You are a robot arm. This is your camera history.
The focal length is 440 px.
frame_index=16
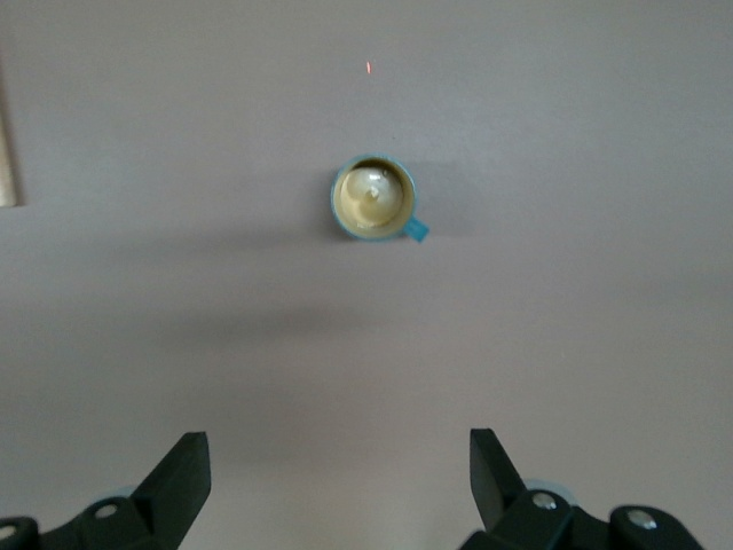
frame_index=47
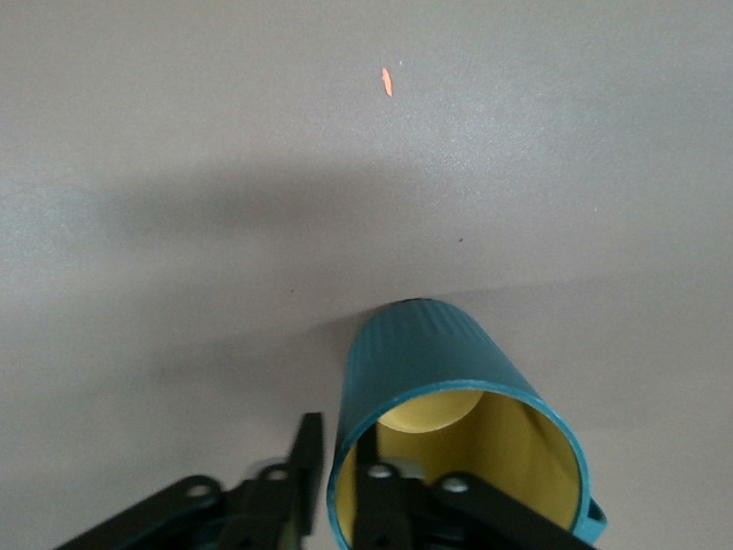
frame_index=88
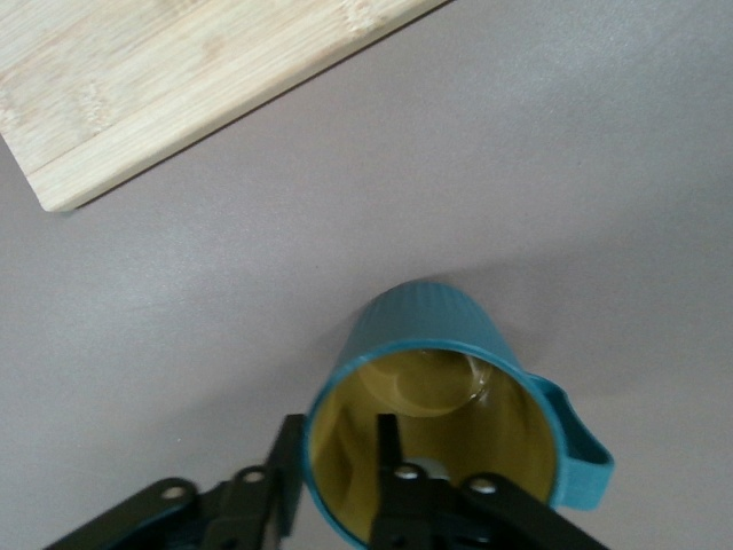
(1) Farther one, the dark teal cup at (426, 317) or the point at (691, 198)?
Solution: point at (691, 198)
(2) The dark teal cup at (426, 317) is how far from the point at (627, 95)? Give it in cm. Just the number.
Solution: 14.3
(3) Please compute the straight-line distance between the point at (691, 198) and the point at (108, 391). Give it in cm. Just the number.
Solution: 32.8
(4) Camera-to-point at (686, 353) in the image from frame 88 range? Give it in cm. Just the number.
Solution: 21.9
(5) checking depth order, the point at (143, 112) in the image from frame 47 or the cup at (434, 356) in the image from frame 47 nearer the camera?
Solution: cup at (434, 356) in the image from frame 47
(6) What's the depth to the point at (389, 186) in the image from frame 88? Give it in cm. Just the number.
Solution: 21.7
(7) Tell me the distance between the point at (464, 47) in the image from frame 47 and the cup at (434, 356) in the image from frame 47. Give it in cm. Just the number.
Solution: 13.9
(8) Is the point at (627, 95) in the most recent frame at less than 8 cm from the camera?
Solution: No.
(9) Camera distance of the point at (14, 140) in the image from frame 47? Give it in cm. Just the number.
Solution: 20.4
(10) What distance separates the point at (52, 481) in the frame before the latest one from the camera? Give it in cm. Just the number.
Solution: 24.5
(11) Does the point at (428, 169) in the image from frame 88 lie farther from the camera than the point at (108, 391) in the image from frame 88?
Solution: No.
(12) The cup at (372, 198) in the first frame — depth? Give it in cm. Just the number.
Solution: 51.3
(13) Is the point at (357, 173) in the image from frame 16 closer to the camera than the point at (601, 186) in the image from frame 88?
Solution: No.
